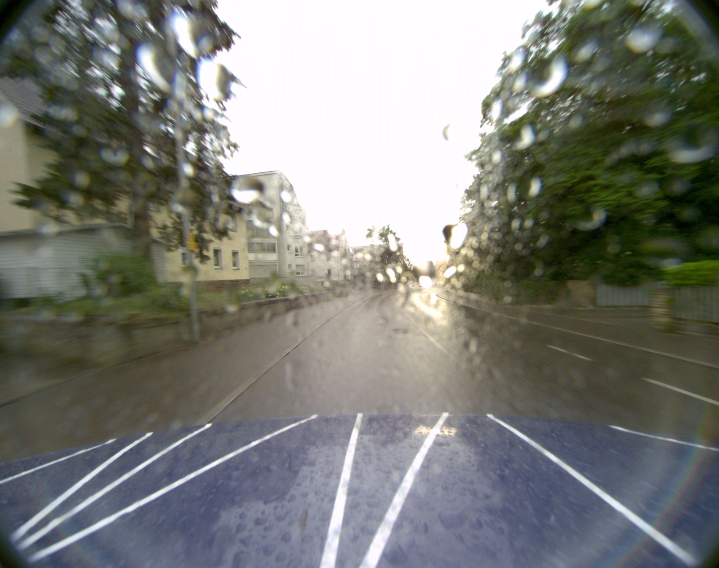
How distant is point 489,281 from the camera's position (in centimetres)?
1584

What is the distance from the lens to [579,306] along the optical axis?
1213 centimetres

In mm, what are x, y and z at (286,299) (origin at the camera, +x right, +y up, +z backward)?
(-4123, -672, -13970)

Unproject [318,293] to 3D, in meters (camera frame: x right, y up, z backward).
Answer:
(-3.66, -0.55, -21.62)

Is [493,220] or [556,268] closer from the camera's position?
[556,268]

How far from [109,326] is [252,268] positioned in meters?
27.2

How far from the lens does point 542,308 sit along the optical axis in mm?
12408

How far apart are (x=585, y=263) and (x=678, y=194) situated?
6.53 meters

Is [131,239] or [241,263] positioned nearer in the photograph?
[131,239]

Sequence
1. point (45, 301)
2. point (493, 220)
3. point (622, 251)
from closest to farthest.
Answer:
point (45, 301) → point (622, 251) → point (493, 220)

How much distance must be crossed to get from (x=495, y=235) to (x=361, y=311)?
11.5m

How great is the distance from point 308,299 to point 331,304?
2.55 m

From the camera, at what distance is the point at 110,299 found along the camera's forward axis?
577 cm

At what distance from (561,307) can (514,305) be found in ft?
6.53

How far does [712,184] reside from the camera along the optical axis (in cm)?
1022

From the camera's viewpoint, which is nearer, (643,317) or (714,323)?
(714,323)

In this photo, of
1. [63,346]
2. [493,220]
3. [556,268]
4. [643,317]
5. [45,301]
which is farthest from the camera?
[493,220]

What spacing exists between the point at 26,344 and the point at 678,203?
78.8 feet

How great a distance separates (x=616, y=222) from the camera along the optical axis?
11.7 m

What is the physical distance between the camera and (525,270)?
14.7m

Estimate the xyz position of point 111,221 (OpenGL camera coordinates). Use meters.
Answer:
(-6.18, 1.62, -6.25)

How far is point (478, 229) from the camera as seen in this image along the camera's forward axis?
15.6 m

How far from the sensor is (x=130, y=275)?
5943 millimetres
